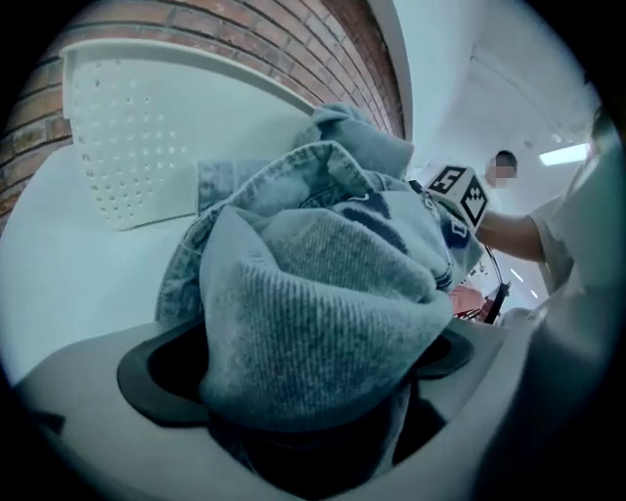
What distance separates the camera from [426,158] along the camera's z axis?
7.361 feet

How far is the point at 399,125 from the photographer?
3.362ft

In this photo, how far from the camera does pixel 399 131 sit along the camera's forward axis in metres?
1.127

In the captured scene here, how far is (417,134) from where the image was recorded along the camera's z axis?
3.587 ft

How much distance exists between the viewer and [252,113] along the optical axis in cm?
10.1
